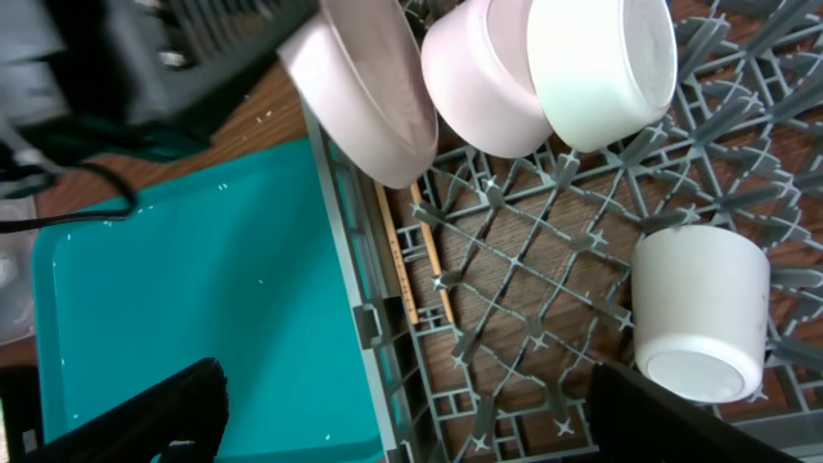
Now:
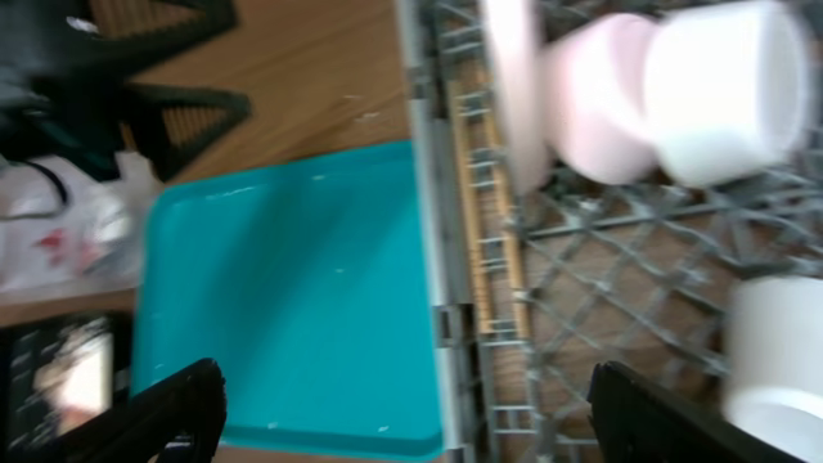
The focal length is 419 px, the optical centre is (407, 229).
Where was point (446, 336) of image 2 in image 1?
[374, 334]
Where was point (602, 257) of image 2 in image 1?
[515, 230]
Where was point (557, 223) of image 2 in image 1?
[469, 203]
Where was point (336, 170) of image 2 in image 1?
[240, 176]
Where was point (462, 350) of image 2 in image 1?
[390, 346]
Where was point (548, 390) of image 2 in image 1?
[483, 368]
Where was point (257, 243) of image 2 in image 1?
[166, 266]
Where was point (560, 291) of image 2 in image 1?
[481, 269]
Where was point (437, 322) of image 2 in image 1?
[360, 322]
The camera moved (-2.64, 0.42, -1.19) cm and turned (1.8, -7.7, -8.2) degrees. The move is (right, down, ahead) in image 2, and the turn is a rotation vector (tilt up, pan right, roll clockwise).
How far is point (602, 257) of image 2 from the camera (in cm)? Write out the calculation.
Same point in image 1: (515, 230)
Lens distortion: small
Without the rotation = (515, 230) rotated by (-1.8, 7.7, 8.2) degrees = (575, 264)
Shift in x = 575 - 602 = -27 px
Pixels from centre = 575 - 407 = 168 px
Depth = (focal length * move right - pixels from centre * move ahead) / shift = (419 * (-2.64) - 168 * (-1.19)) / (-27) = (-1106.16 - (-199.92)) / (-27) = -906.24 / (-27) = 33.6 cm
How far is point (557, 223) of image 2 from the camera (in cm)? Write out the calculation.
Same point in image 1: (469, 203)
Lens distortion: small
Without the rotation = (469, 203) rotated by (-1.8, 7.7, 8.2) degrees = (530, 229)
Shift in x = 530 - 557 = -27 px
Pixels from centre = 530 - 407 = 123 px
Depth = (focal length * move right - pixels from centre * move ahead) / shift = (419 * (-2.64) - 123 * (-1.19)) / (-27) = (-1106.16 - (-146.37)) / (-27) = -959.79 / (-27) = 35.5 cm
